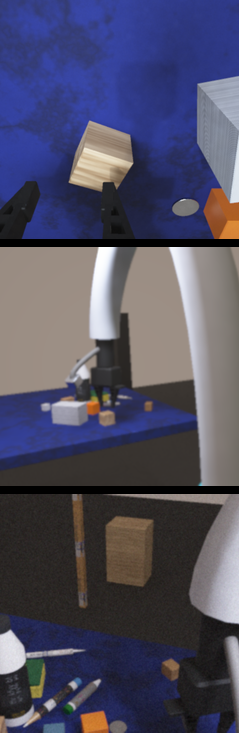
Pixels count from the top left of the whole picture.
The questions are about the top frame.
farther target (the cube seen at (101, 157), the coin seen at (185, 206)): coin
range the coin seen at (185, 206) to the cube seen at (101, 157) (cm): 11.9
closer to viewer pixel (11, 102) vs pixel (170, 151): pixel (11, 102)
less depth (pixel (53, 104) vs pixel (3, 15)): pixel (3, 15)
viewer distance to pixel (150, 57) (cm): 12.8
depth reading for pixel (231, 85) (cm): 12.7
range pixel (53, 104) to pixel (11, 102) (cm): 2.8
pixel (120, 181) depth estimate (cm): 13.7
